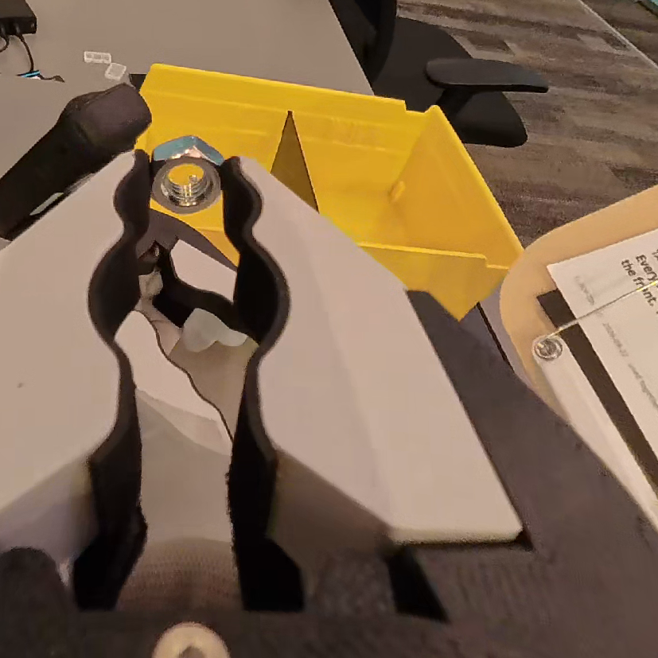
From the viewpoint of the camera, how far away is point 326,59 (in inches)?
38.40

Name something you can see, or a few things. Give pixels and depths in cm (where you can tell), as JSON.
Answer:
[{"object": "silver hex nut", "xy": [185, 179]}, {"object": "yellow divided bin", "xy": [359, 183], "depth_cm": 67.0}]

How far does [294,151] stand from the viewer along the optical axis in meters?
0.573

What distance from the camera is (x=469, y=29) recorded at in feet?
10.057

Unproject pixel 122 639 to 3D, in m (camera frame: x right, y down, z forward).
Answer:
(-0.017, 0.024, 0.053)

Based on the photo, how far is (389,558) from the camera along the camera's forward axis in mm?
70

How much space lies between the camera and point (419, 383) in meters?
0.086

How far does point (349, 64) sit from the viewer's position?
3.234 ft

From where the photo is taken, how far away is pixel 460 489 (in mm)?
75

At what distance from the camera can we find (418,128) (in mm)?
638
